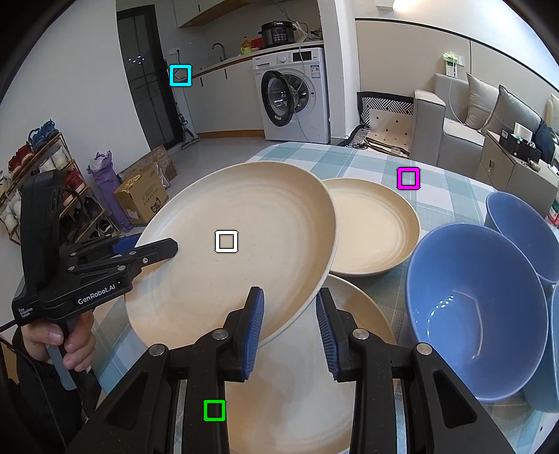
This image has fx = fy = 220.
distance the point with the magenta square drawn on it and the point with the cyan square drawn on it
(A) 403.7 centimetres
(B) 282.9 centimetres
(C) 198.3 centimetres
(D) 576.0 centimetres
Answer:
(B) 282.9 centimetres
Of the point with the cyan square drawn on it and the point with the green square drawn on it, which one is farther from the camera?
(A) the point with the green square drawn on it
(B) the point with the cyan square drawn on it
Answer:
(B) the point with the cyan square drawn on it
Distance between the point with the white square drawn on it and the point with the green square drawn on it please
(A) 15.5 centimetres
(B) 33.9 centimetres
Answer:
(A) 15.5 centimetres
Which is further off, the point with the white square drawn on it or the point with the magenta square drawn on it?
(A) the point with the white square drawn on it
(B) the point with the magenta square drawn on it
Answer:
(B) the point with the magenta square drawn on it
